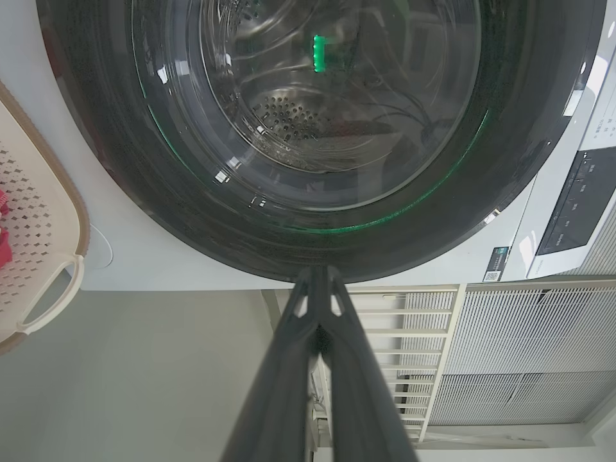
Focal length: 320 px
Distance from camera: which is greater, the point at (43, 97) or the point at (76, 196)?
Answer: the point at (76, 196)
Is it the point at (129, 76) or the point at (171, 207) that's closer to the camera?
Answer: the point at (129, 76)
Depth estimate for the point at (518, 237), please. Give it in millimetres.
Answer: 400 mm
